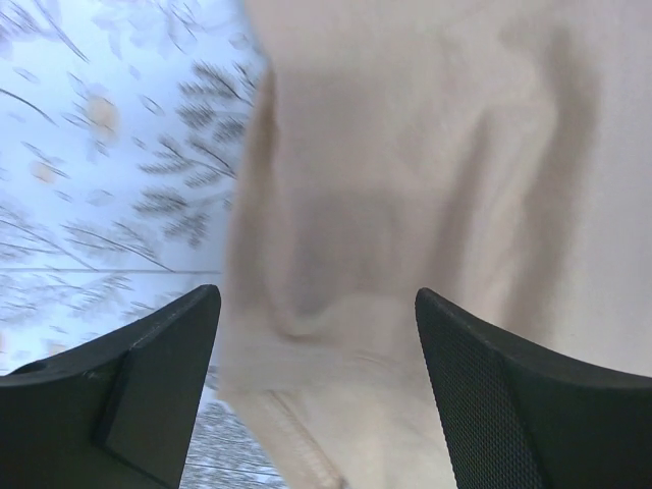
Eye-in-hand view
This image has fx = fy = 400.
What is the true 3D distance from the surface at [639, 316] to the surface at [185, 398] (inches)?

Approx. 7.7in.

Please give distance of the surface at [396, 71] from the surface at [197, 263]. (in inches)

Approx. 4.9in.

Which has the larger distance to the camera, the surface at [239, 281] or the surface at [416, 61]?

The surface at [239, 281].

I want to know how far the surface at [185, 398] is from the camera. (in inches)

Approx. 4.5in.

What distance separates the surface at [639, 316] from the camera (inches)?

Approx. 7.1in.

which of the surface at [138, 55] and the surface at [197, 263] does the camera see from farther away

The surface at [197, 263].

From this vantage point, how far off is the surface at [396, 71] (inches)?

Approx. 6.3in.

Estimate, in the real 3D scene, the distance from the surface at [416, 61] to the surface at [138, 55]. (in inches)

Approx. 4.6in.

